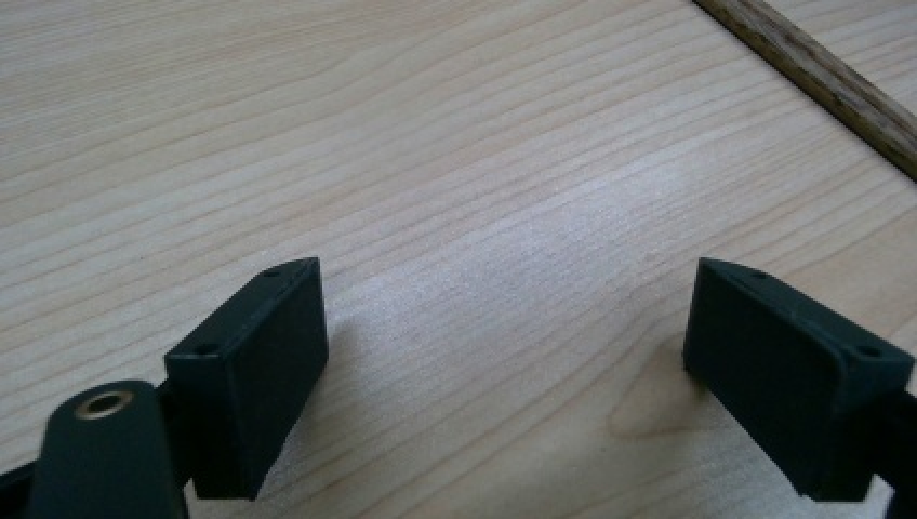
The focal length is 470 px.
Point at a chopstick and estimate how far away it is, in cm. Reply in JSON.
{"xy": [805, 87], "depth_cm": 14.0}
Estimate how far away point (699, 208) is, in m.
0.12
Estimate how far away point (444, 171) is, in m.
0.13
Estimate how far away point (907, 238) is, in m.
0.12
